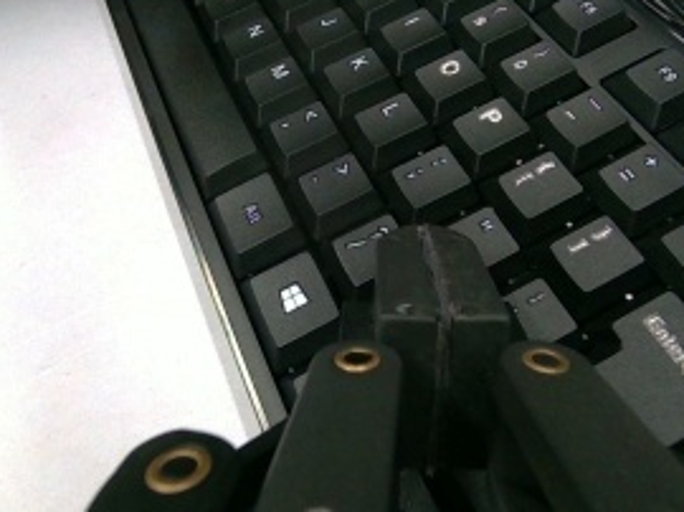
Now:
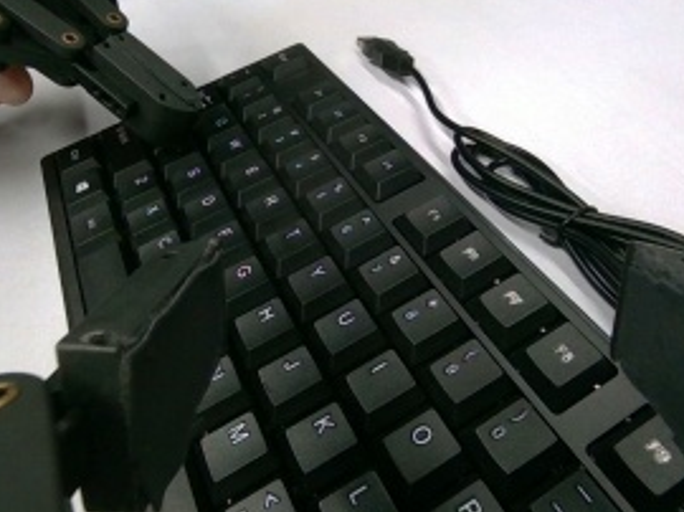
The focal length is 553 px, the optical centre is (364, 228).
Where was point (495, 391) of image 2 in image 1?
[520, 38]
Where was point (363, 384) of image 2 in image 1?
[396, 33]
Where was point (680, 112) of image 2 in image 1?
out of view
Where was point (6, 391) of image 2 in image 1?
on the gripper
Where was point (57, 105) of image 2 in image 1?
out of view
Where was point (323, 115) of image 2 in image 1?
out of view
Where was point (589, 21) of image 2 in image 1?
out of view
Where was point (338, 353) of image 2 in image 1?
[372, 13]
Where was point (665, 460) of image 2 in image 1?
[671, 79]
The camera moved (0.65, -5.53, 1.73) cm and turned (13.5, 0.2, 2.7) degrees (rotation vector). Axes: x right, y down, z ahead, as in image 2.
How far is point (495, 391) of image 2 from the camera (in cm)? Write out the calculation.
Match in image 1: (520, 38)
Lens distortion: small
Without the rotation = (520, 38) rotated by (-13.5, -0.2, -2.7) degrees = (504, 169)
Parallax in y = 169 - 391 = -222 px
Pixels from centre = 169 - 228 = -59 px
Depth = (focal length * move down - pixels from centre * move ahead) / parallax = (553 * (-5.53) - (-59) * 1.73) / (-222) = (-3058.09 - (-102.07)) / (-222) = -2956.02 / (-222) = 13.3 cm
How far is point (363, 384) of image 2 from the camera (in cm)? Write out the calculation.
Match in image 1: (396, 33)
Lens distortion: small
Without the rotation = (396, 33) rotated by (-13.5, -0.2, -2.7) degrees = (387, 169)
Parallax in y = 169 - 384 = -215 px
Pixels from centre = 169 - 228 = -59 px
Depth = (focal length * move down - pixels from centre * move ahead) / parallax = (553 * (-5.53) - (-59) * 1.73) / (-215) = (-3058.09 - (-102.07)) / (-215) = -2956.02 / (-215) = 13.7 cm
